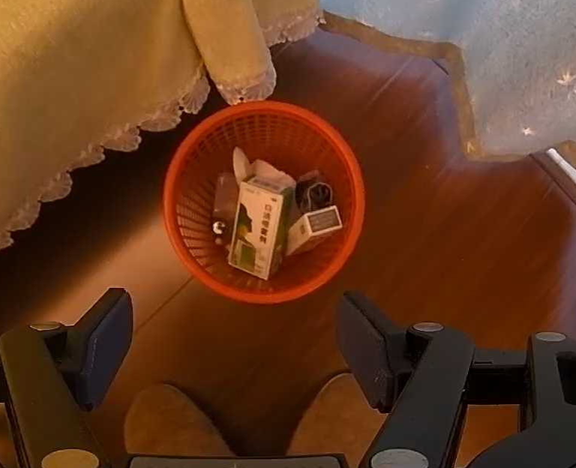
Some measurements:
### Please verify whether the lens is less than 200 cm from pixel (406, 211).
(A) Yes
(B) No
A

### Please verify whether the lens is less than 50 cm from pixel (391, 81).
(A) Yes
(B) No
B

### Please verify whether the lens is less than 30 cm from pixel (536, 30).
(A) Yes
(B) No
B

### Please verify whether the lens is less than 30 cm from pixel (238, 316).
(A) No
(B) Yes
A

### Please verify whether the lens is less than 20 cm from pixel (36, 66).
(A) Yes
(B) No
B

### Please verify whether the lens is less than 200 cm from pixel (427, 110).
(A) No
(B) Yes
B

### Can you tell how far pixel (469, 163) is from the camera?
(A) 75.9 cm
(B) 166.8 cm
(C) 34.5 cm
A

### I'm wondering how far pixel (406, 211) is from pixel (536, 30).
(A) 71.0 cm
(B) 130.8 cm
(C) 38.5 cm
C

